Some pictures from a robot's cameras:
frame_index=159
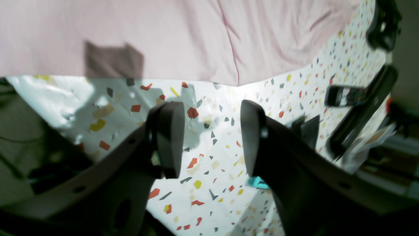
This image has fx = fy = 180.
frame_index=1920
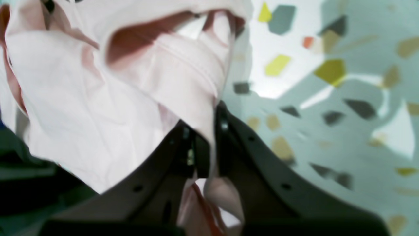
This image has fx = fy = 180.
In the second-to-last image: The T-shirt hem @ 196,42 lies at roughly 19.8 centimeters from the camera.
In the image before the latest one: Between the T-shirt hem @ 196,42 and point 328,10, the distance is 29.6 centimeters.
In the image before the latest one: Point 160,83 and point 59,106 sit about 8.6 centimeters from each other.
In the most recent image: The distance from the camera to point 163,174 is 6.3 centimeters.
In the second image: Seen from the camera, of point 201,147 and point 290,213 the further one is point 201,147.
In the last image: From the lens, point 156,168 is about 6.6 centimeters away.
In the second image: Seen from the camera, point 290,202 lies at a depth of 5.1 centimeters.
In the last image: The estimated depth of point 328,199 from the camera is 5.2 centimeters.
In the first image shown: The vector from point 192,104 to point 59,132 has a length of 12.7 centimeters.
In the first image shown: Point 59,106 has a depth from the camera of 14.4 centimeters.
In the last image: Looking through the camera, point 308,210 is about 4.8 centimeters away.
